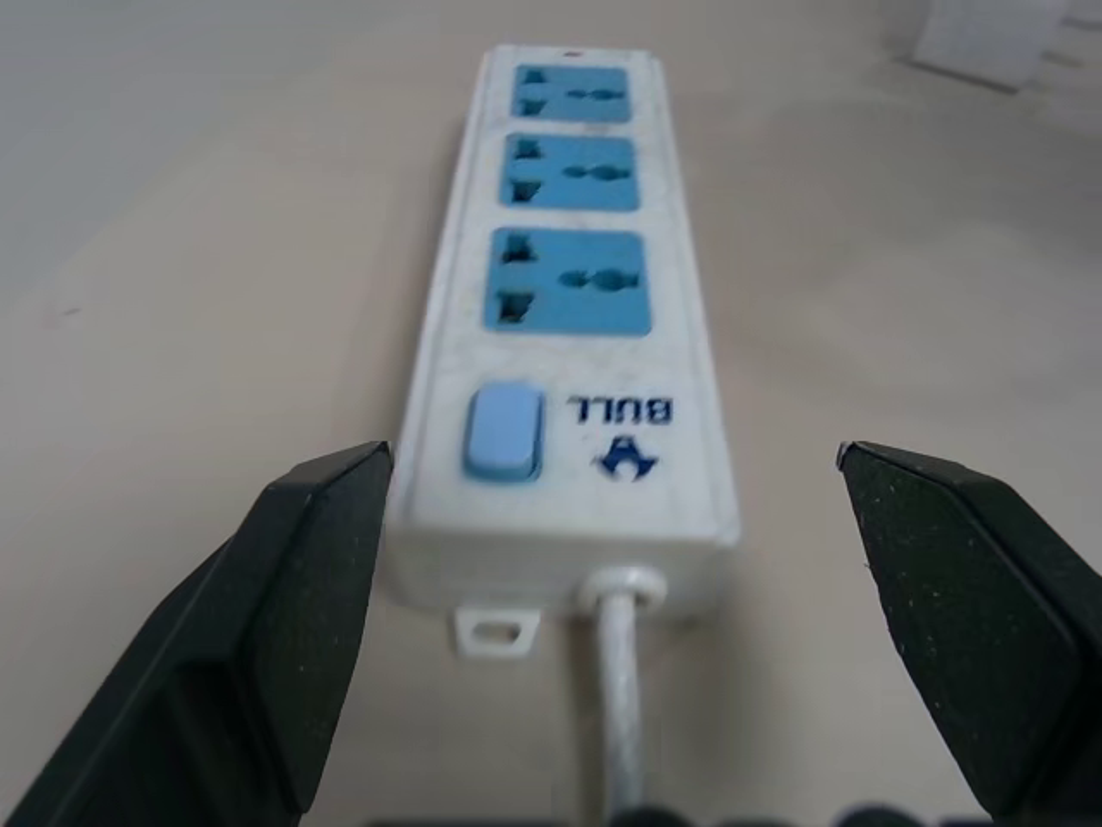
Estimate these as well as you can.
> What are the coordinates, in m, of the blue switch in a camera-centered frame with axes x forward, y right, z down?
[0.112, -0.008, 0.005]
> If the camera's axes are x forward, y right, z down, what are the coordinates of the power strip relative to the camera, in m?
[0.117, 0.002, 0.005]
